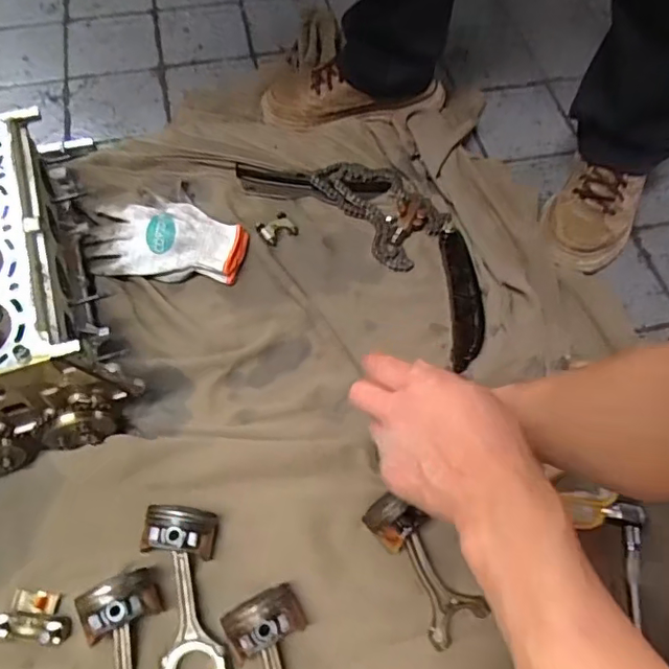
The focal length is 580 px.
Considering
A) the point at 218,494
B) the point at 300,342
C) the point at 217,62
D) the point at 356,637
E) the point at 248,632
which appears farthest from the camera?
the point at 217,62

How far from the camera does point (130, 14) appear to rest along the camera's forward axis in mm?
935

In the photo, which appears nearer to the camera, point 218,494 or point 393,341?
point 218,494

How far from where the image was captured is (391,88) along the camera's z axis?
816 mm

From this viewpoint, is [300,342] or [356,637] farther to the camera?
[300,342]

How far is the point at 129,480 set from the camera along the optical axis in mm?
602

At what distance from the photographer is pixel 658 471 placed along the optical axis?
1.149ft

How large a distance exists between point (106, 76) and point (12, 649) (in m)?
0.776

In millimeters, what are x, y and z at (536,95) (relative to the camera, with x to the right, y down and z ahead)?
(309, -368, 917)

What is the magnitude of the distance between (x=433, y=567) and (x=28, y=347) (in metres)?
0.434

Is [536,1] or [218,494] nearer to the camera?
[218,494]

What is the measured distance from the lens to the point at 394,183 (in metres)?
0.817

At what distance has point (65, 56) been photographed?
88.5cm

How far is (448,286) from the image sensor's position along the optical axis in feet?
2.493

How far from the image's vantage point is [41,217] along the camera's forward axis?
58.6cm

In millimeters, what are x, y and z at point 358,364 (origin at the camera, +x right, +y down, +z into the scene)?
(26, 35, 691)

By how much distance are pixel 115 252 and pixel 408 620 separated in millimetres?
534

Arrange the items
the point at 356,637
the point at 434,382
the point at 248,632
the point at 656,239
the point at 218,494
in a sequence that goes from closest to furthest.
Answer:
1. the point at 434,382
2. the point at 248,632
3. the point at 356,637
4. the point at 218,494
5. the point at 656,239

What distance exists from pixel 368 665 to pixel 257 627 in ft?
0.389

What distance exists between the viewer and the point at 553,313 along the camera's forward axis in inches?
28.89

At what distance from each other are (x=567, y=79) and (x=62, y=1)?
31.98 inches

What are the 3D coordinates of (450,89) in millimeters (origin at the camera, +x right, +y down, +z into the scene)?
(178, -383, 924)

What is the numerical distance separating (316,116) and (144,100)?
0.872 ft
